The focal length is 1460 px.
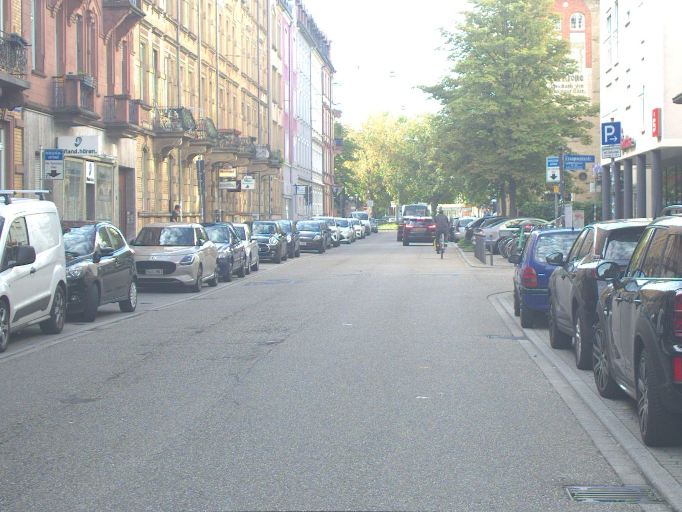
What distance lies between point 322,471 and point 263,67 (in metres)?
71.8

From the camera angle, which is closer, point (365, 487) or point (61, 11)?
point (365, 487)

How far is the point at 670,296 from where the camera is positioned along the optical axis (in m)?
9.39

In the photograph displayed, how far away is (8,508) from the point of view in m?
7.66

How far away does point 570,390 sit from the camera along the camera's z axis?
13.3 meters

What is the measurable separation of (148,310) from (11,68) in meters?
7.88

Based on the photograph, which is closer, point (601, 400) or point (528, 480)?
point (528, 480)

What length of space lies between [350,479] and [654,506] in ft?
5.68

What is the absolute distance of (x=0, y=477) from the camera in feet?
28.3

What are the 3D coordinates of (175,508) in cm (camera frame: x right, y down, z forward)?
(-87, 132, 766)

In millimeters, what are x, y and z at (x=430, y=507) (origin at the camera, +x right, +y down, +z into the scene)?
(480, 1338, 7850)

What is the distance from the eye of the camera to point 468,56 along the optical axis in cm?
6573

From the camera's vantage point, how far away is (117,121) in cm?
4288

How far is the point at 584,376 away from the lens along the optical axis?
46.9ft

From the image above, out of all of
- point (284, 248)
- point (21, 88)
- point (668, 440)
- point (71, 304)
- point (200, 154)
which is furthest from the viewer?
point (200, 154)

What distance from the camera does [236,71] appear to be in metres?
68.0

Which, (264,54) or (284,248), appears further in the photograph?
(264,54)

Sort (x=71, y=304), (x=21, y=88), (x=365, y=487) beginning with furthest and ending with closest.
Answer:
1. (x=21, y=88)
2. (x=71, y=304)
3. (x=365, y=487)

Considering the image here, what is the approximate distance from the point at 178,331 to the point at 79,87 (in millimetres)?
19343

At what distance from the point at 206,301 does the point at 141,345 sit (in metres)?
9.10

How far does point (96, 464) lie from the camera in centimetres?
895

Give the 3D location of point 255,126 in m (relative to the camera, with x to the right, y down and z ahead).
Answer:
(-4.43, -6.60, 75.17)

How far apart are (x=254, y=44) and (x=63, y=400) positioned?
63.8m
